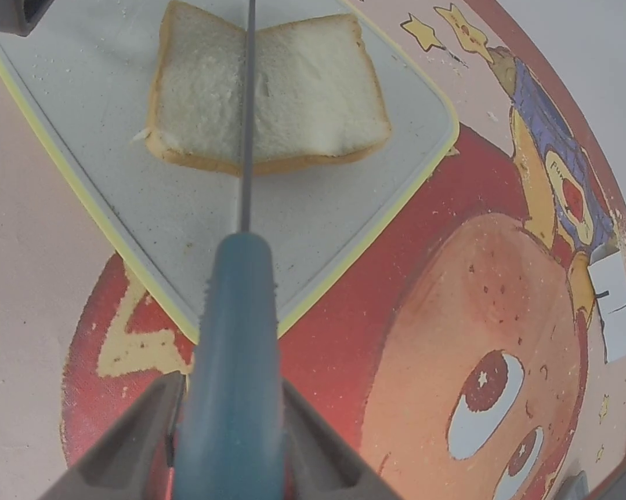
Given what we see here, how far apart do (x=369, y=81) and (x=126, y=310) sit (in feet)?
0.493

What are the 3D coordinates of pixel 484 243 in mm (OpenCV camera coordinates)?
(104, -2, 179)

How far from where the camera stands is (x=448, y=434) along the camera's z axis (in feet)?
0.496

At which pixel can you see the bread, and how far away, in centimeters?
[318, 86], 12.8 centimeters

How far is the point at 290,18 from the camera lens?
0.488ft

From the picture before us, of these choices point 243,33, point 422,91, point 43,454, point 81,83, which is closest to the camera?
point 43,454

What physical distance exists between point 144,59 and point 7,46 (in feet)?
0.271

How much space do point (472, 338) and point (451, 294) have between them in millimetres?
30

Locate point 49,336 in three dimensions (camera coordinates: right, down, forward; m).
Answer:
(-0.097, 0.037, 0.084)

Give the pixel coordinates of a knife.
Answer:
[233,300]

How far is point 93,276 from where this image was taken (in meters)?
0.095

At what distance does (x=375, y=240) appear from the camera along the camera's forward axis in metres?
0.146

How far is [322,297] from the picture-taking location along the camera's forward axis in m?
0.131

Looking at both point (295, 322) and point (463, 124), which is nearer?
point (295, 322)

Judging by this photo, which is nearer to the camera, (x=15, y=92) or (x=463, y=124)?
(x=15, y=92)

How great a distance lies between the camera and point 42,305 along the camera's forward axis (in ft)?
0.277

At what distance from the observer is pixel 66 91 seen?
94 millimetres

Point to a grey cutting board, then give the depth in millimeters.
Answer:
(188, 208), 111 millimeters

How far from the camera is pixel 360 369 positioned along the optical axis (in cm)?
13.4

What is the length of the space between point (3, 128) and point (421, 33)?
27.6 centimetres
